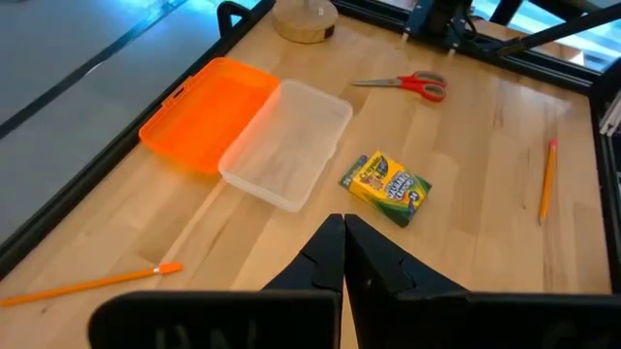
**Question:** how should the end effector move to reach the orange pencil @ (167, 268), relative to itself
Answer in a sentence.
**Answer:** Travel 19.1 cm left, 18.2 cm down and 22.8 cm forward.

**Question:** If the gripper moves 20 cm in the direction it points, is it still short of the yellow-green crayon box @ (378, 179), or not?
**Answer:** Yep.

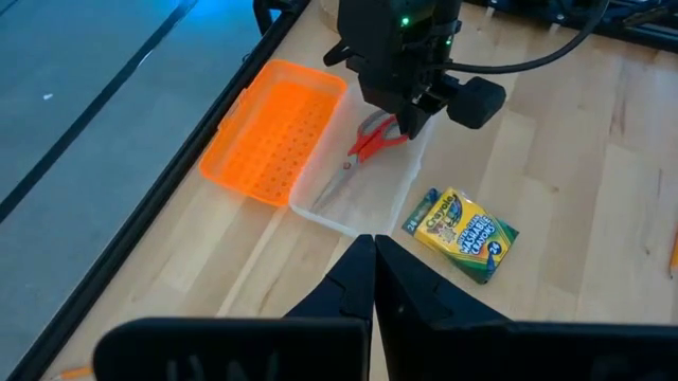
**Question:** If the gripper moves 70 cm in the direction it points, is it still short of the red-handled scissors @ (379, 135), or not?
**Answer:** Nope.

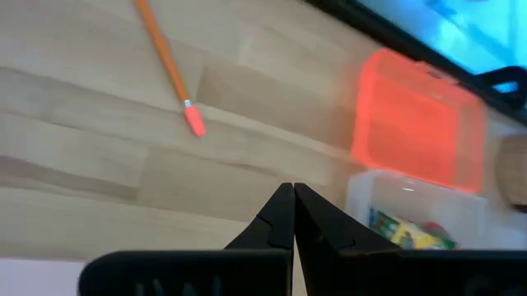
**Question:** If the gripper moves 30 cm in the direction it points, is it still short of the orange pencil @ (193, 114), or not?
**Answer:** Nope.

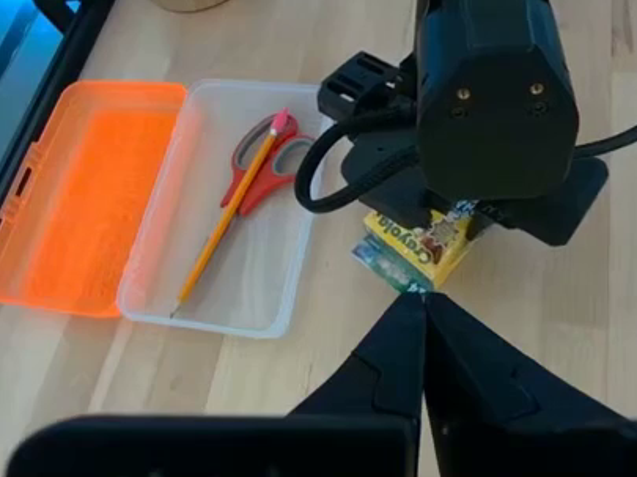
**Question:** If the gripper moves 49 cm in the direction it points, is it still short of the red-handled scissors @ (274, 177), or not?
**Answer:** Nope.

